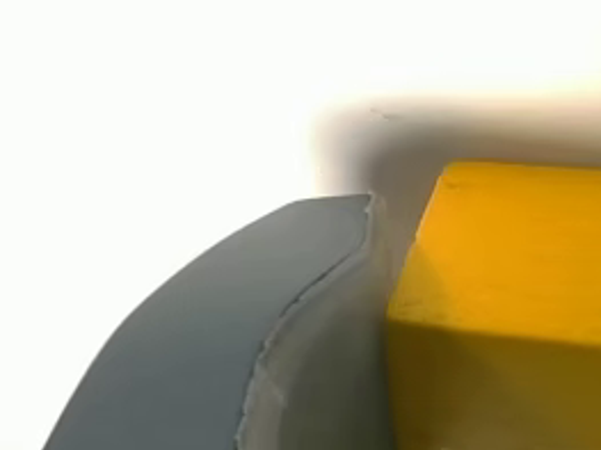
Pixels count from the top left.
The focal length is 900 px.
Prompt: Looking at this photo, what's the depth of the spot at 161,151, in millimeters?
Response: 164 millimeters.

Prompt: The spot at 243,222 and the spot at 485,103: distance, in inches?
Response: 2 inches.

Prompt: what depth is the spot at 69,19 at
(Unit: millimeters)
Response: 154 millimeters.

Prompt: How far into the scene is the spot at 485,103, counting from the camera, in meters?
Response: 0.13 meters.

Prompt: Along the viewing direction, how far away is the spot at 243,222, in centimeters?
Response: 17 centimeters.

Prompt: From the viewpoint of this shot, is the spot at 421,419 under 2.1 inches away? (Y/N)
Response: N.

